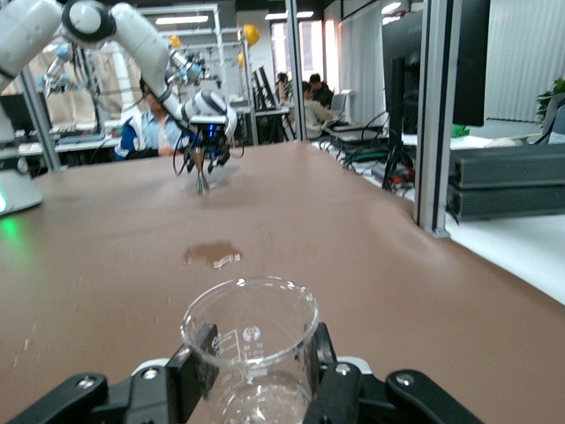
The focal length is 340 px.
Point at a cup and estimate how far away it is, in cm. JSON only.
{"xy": [256, 374], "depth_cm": 12.0}
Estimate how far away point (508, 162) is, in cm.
62.3
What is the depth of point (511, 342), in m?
0.349
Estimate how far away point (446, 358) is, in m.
0.336
